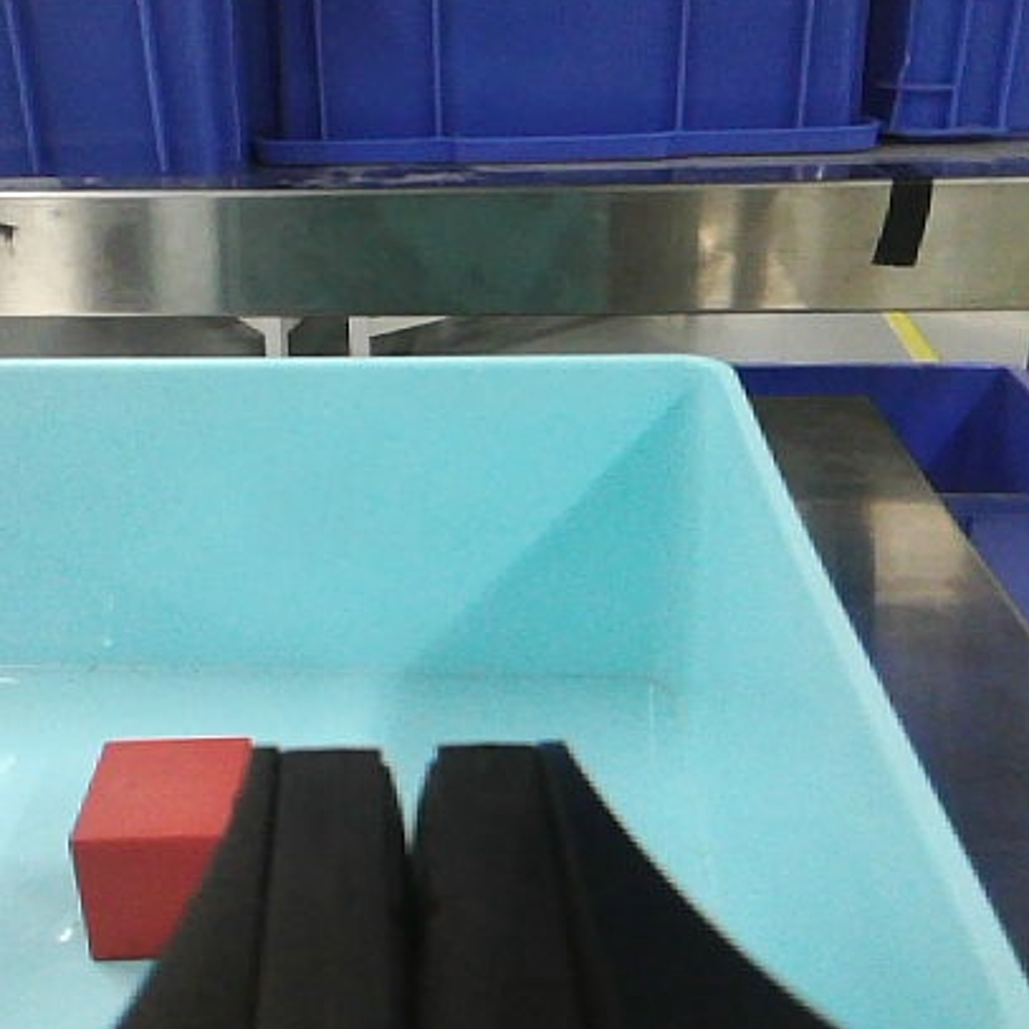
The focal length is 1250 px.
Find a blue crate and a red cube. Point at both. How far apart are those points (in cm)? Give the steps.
Blue crate: pixel (468, 39), depth ≈ 70.4 cm
Red cube: pixel (155, 815), depth ≈ 27.0 cm
Difference across the image ≈ 33.4 cm
Depth difference = 70.4 − 27.0 = 43.4 cm
Distance = √(difference across the image² + depth difference²) = √(33.4² + 43.4²) = 54.8 cm
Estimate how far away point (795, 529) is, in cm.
25.1
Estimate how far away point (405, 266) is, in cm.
56.4
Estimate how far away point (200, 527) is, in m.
0.365
